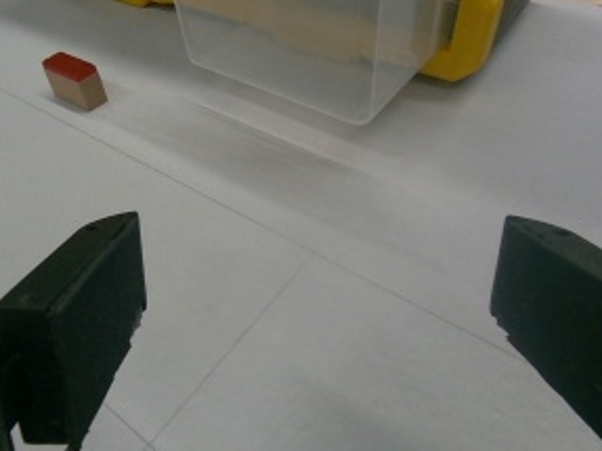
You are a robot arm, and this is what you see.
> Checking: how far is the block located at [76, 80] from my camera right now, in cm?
25.0 cm
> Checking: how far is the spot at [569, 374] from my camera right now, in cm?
8.2 cm
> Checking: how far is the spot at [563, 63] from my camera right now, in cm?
28.4 cm
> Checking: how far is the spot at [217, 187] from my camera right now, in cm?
22.0 cm
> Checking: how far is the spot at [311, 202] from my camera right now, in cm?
21.2 cm
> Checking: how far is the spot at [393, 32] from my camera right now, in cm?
18.8 cm
